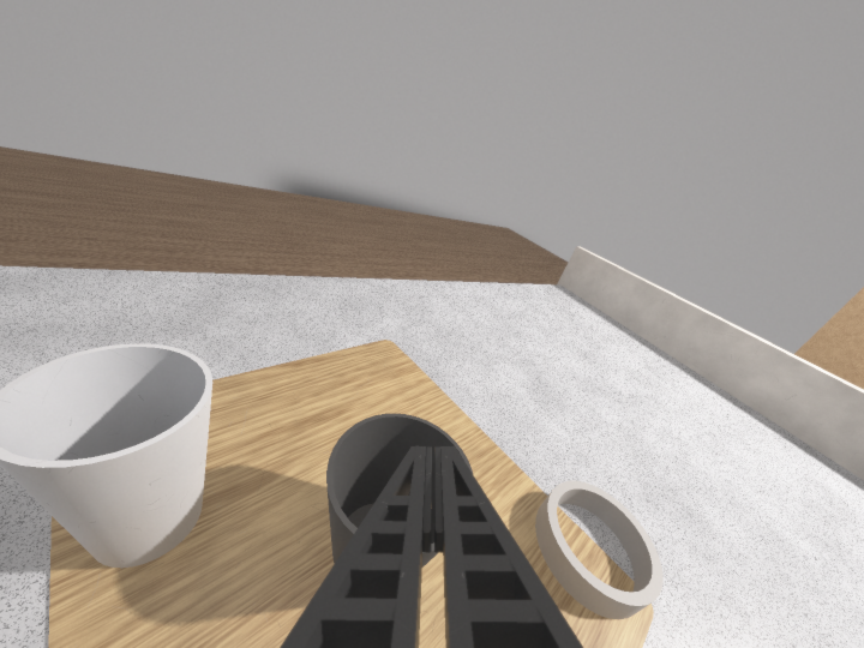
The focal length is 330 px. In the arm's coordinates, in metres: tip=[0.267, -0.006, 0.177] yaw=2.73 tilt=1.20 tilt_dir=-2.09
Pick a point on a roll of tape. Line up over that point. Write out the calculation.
Roll of tape: pixel (574, 570)
Going straight down, the gripper lands at: (355, 636)
Gap right in the picture ≈ 0.145 m
Gap up in the picture ≈ 0.042 m
Picture right, in the arm's axes = (cos(yaw), sin(yaw)) = (cos(2.73), sin(2.73)) = (-0.916, 0.400)
Picture up, in the arm's axes = (-sin(yaw), cos(yaw)) = (-0.400, -0.916)
Move = gap right * picture right + gap up * picture up = 0.145 * (-0.916, 0.400) + 0.042 * (-0.400, -0.916) = (-0.150, 0.020) m
Goal = tip + move = (0.267, -0.006) + (-0.150, 0.020) = (0.117, 0.014) m
Distance to move = sqrt((-0.150)^2 + 0.020^2) = 0.151 m
Already lined up (within 0.02 m)? 0.151 >= 0.02, so no
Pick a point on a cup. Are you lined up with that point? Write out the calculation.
Cup: pixel (103, 418)
Going straight down, the gripper lands at: (355, 636)
Gap right in the picture ≈ -0.169 m
Gap up in the picture ≈ 0.062 m
Picture right, in the arm's axes = (cos(yaw), sin(yaw)) = (cos(2.73), sin(2.73)) = (-0.916, 0.400)
Picture up, in the arm's axes = (-sin(yaw), cos(yaw)) = (-0.400, -0.916)
Move = gap right * picture right + gap up * picture up = -0.169 * (-0.916, 0.400) + 0.062 * (-0.400, -0.916) = (0.130, -0.124) m
Goal = tip + move = (0.267, -0.006) + (0.130, -0.124) = (0.397, -0.130) m
Distance to move = sqrt(0.130^2 + (-0.124)^2) = 0.180 m
Lined up (within 0.02 m)? 0.180 >= 0.02, so no
